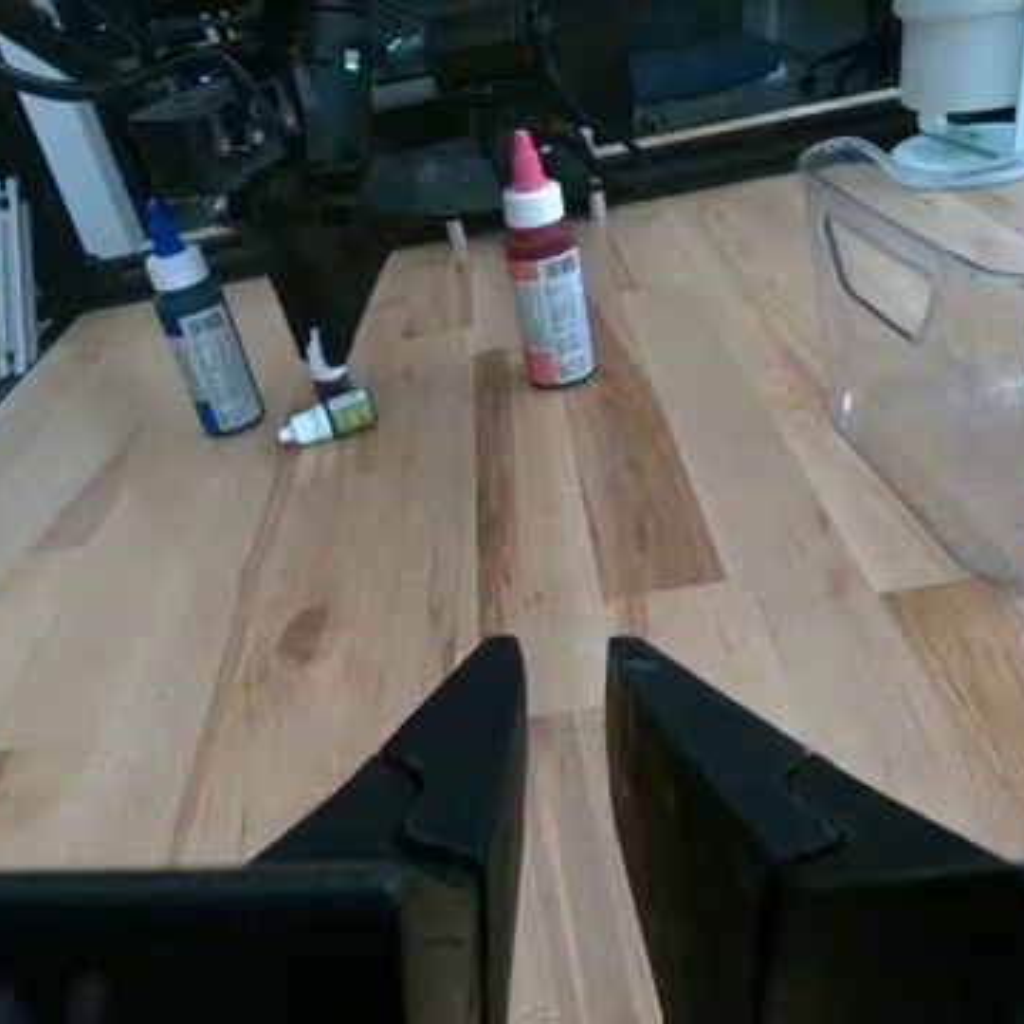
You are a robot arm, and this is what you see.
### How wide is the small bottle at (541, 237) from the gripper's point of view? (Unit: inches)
1.3 in.

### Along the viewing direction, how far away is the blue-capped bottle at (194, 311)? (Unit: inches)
18.1 in.

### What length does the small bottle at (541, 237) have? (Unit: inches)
4.7 in.

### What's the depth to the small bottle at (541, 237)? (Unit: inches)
16.8 in.

